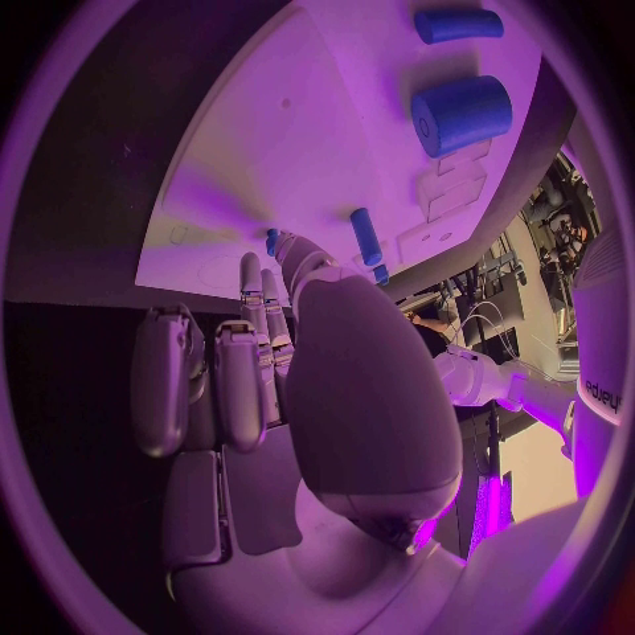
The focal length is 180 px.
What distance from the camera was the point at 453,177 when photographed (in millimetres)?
109

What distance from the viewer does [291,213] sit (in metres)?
0.139

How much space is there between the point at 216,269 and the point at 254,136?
13.0 centimetres

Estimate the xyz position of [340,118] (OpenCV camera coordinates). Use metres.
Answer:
(0.016, -0.091, 0.077)

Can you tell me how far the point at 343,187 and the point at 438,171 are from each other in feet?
0.266

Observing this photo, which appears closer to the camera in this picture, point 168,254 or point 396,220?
point 168,254

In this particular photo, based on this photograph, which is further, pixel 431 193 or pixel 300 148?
pixel 431 193

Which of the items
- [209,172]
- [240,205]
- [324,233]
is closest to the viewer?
[209,172]

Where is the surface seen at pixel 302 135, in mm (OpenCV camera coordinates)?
(-6, -84, 83)

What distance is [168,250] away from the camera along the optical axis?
0.123 metres

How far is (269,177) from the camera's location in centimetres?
10.2

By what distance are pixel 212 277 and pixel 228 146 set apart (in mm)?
138

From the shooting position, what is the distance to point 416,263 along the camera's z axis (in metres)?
0.329

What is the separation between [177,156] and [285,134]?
60 millimetres

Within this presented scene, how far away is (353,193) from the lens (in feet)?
0.440

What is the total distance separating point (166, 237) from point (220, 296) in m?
0.136

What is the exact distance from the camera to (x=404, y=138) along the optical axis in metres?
0.091

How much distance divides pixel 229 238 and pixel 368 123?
0.415 feet

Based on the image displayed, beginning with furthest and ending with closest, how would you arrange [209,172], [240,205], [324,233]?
1. [324,233]
2. [240,205]
3. [209,172]

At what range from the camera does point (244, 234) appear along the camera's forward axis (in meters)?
0.141

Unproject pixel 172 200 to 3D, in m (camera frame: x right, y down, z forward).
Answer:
(-0.088, -0.059, 0.083)

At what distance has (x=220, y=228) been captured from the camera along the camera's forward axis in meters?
0.123

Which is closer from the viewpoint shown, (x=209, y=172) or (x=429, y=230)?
(x=209, y=172)
